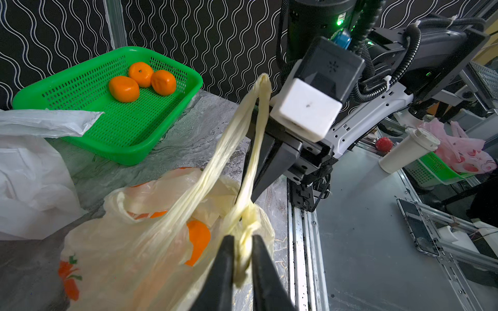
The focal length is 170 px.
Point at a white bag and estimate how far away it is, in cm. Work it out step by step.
Pixel: (39, 198)
Endpoints: (51, 110), (51, 233)
Apparent span = 233 - 110 = 123 px
True span ≈ 17.5 cm
Depth = focal length * true span / apparent span = 170 * 17.5 / 123 = 24.2 cm
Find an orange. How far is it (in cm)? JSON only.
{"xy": [140, 71], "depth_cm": 55.1}
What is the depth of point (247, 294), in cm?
33.4
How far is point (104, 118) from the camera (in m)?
0.47
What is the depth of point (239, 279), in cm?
7.9
